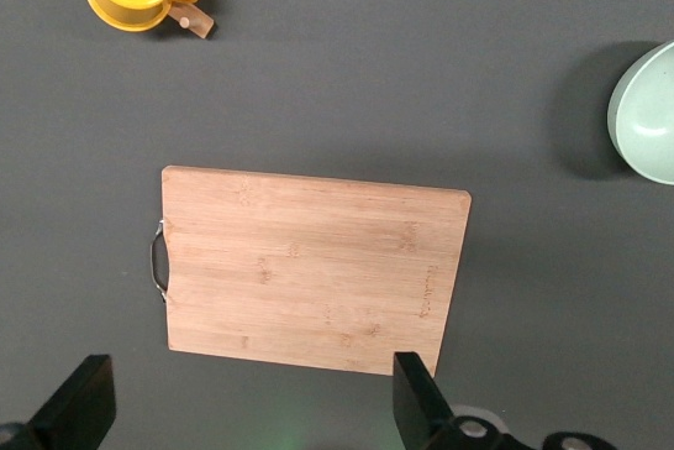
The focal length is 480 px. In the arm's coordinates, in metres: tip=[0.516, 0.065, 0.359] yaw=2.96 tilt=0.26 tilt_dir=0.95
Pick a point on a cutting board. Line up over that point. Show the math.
Cutting board: at (312, 267)
Spot straight below the gripper: (313, 152)
Offset right in the picture ~ 0.000 m
Offset up in the picture ~ -0.130 m
Picture right, in the arm's axes = (cos(yaw), sin(yaw)) = (cos(2.96), sin(2.96)) = (-0.984, 0.181)
Picture up, in the arm's axes = (-sin(yaw), cos(yaw)) = (-0.181, -0.984)
Move = offset right * picture right + offset up * picture up = 0.000 * (-0.984, 0.181) + (-0.130) * (-0.181, -0.984) = (0.024, 0.128) m
Target = tip + move = (0.516, 0.065) + (0.024, 0.128) = (0.540, 0.193) m
Length of the move = sqrt(0.024**2 + 0.128**2) = 0.130 m
Lined up to begin with (within 0.02 m)? 0.130 >= 0.02, so no
